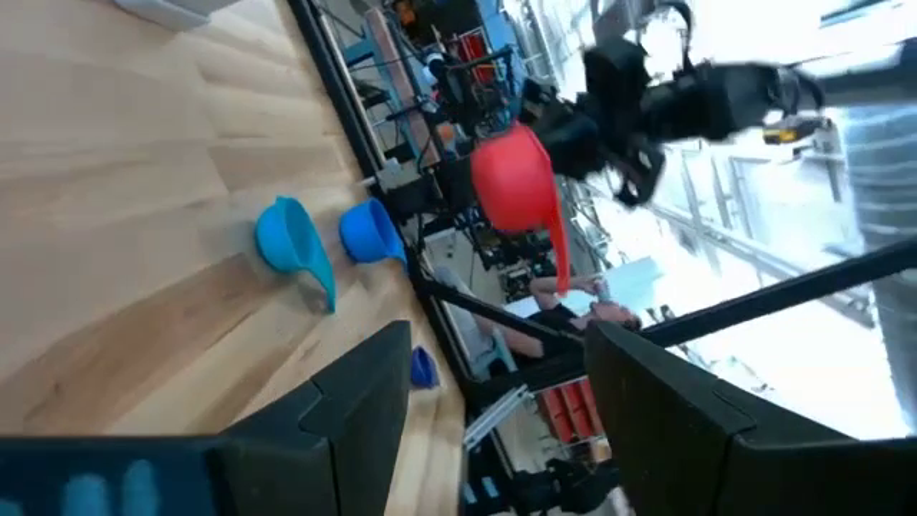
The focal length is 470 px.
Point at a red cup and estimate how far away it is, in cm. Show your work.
Pixel: (510, 159)
Endpoints: (490, 221), (560, 204)
Apparent size = sqrt((560 - 490)^2 + (221 - 204)^2) = 72 px
True size ≈ 5.6 cm
Distance from the camera = focal length * true size / apparent size = 470 * 5.6 / 72 = 36.6 cm
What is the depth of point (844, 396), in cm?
301.0
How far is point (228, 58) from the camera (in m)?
0.438
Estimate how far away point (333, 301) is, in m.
0.441
